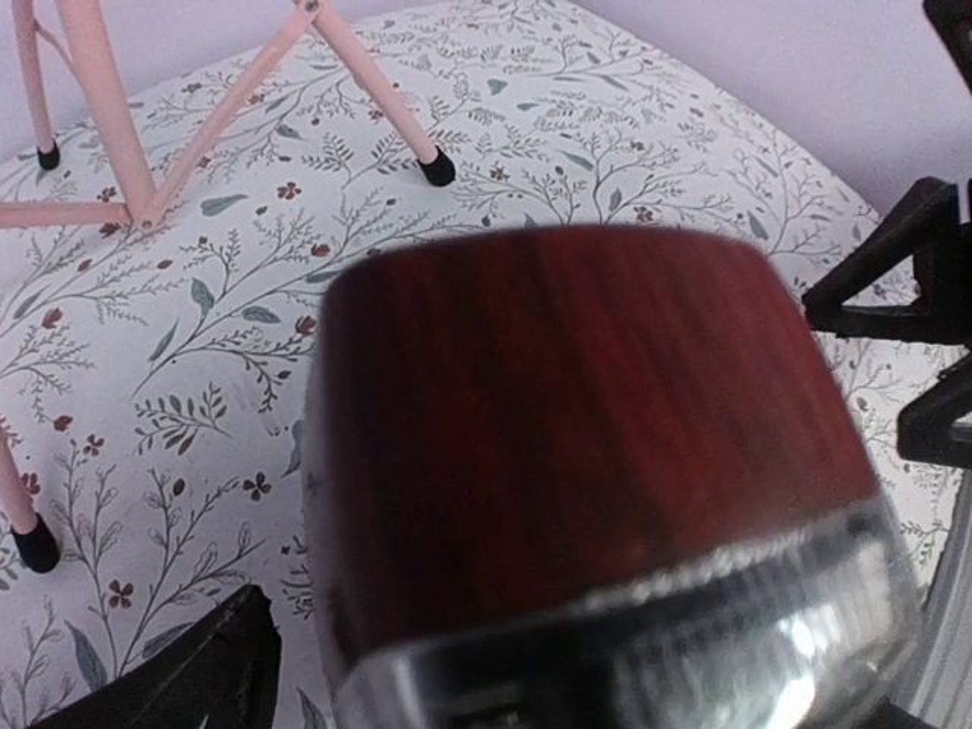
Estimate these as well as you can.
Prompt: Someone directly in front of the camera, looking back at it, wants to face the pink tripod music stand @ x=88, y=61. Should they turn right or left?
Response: right

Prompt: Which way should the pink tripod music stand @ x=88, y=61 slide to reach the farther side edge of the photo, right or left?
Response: right

